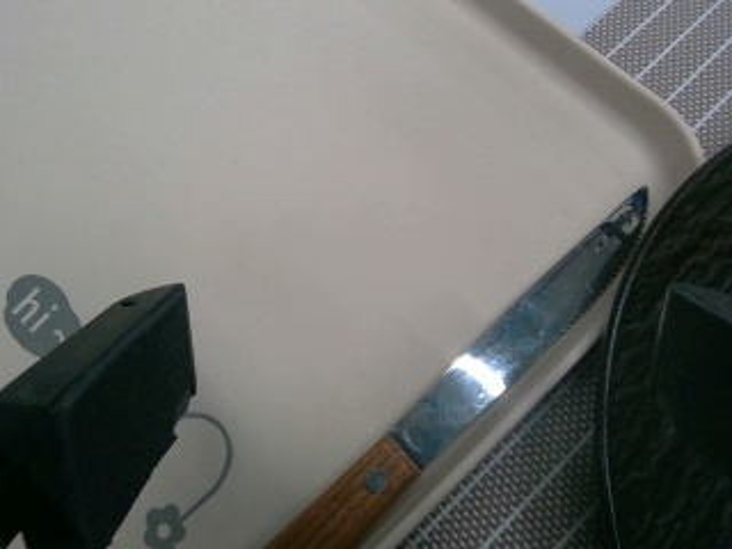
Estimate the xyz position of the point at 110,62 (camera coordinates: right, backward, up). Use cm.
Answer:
(-9.2, -18.0, 7.7)

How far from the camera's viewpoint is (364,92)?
6.73 inches

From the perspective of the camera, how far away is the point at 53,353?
6.9 cm

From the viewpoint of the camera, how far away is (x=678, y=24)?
0.573ft

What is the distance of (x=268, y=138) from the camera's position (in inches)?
6.59

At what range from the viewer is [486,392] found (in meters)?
0.134

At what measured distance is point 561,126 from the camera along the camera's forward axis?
16.2 cm

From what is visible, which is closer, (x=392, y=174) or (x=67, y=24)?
(x=392, y=174)

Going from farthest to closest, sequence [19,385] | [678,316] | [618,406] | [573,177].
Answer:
[573,177], [618,406], [678,316], [19,385]

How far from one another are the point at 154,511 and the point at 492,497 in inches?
3.60

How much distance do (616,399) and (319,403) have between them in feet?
0.253

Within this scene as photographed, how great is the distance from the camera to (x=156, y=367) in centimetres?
7.9

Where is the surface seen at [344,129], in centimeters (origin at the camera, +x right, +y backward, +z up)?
(-0.7, -16.7, 4.9)

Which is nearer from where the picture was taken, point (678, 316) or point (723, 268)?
point (678, 316)

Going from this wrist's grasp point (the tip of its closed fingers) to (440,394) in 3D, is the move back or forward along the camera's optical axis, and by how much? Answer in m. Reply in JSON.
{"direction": "forward", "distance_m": 0.024}

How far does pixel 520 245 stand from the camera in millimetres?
152

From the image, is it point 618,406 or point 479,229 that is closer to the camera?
point 618,406

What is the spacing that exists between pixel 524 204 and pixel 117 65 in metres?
0.151

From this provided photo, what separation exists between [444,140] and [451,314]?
58 millimetres

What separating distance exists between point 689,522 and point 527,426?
4.1cm

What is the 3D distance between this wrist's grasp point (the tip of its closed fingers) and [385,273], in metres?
0.041

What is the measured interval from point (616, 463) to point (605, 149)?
98 millimetres

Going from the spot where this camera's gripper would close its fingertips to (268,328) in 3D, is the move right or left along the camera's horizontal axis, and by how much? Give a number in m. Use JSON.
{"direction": "left", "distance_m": 0.040}

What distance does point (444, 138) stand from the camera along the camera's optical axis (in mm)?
164

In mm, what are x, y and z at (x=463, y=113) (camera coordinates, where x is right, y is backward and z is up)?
(33, -166, 54)

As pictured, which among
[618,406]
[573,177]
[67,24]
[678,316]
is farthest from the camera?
[67,24]

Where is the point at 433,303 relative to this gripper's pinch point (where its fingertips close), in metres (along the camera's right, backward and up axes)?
(0.009, -0.036, -0.002)
